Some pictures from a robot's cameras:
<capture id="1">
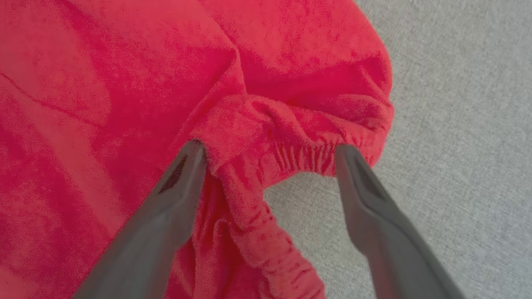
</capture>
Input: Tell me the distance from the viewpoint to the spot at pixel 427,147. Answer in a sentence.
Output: That's 170 millimeters.
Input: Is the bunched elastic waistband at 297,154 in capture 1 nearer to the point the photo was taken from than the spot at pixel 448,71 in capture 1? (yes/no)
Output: Yes
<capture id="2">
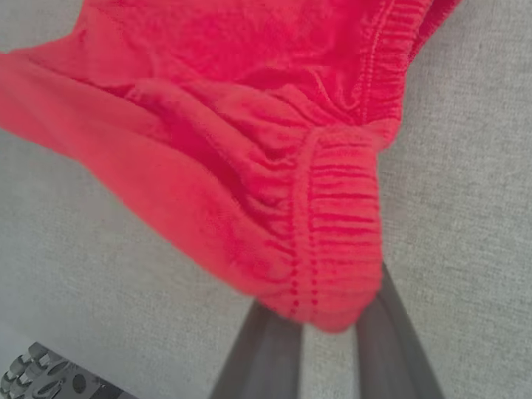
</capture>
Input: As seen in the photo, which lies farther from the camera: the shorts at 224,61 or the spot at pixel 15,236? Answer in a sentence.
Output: The spot at pixel 15,236 is farther.
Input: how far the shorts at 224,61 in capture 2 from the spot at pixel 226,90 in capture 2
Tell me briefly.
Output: About 38 millimeters, straight-line.
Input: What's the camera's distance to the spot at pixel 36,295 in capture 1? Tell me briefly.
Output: 133 millimeters from the camera.
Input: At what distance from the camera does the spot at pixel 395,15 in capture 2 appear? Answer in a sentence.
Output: The spot at pixel 395,15 in capture 2 sits about 123 millimeters away.
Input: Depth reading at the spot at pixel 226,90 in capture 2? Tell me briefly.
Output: Looks like 154 millimeters.
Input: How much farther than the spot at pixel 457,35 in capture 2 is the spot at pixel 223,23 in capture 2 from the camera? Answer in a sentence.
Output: The spot at pixel 223,23 in capture 2 sits 35 millimeters further back.
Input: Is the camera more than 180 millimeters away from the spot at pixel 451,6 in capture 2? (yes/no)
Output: No
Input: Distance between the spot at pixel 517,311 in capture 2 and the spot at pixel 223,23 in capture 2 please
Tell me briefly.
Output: Looks like 189 millimeters.
